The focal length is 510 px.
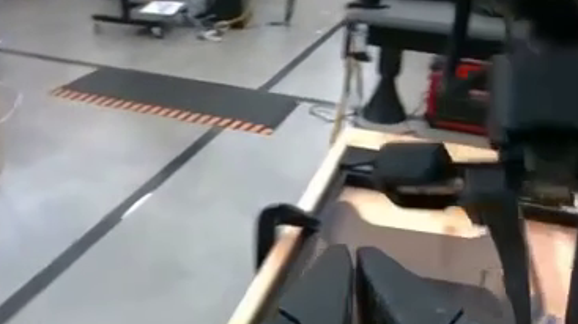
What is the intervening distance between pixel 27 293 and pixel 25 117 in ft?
4.906

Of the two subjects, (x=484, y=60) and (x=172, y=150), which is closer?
(x=484, y=60)

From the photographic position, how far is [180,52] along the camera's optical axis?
3.844 m

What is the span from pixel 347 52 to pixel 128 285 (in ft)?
3.705

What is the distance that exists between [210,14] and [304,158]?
90.05 inches

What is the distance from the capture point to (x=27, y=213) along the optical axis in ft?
6.882

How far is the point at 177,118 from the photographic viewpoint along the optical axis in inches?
113.48

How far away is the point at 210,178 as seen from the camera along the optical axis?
2.332 meters

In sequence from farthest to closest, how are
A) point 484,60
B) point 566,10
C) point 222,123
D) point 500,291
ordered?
1. point 222,123
2. point 484,60
3. point 500,291
4. point 566,10

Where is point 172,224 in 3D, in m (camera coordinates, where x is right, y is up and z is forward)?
(-0.459, -0.247, 2.030)

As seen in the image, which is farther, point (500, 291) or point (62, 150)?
point (62, 150)

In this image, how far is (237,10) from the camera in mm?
4280

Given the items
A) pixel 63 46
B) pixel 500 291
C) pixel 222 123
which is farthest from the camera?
pixel 63 46

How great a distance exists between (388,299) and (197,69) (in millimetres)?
3567

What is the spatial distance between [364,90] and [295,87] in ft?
1.447

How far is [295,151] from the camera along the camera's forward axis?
255.9cm

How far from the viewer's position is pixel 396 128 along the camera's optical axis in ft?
8.979

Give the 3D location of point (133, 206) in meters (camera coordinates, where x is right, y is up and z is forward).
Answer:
(-0.642, -0.187, 2.130)

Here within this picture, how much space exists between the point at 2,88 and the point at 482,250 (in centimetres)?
337.6

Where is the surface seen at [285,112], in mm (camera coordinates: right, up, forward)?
(-15, 283, 2955)

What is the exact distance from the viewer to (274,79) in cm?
339.8

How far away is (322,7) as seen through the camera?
5.033 metres
